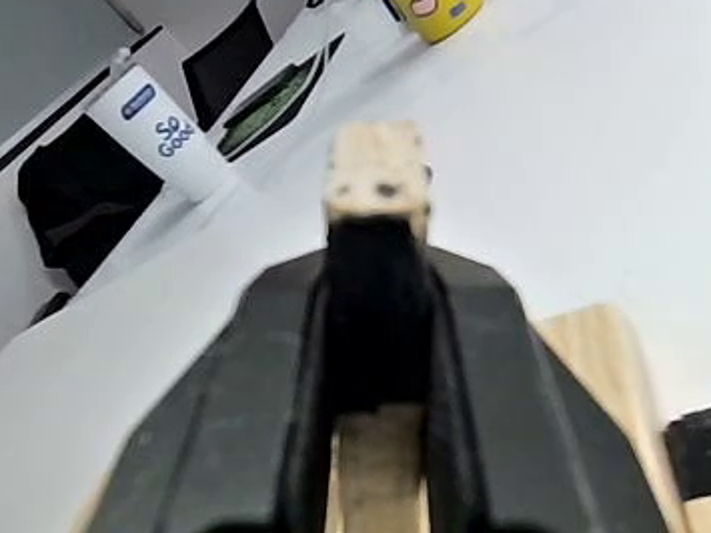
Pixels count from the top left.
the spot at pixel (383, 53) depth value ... 686 millimetres
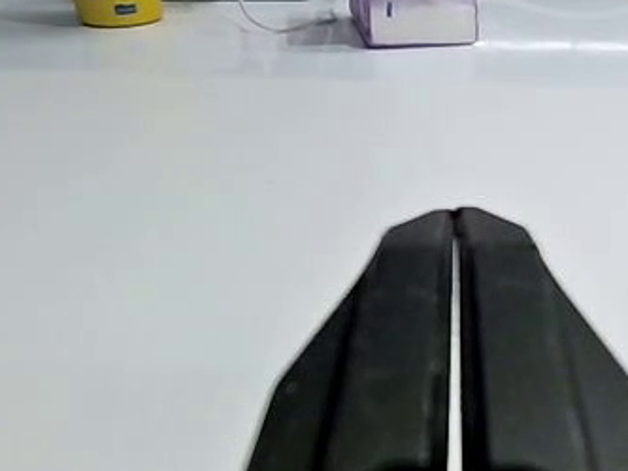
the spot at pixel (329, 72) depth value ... 431 millimetres
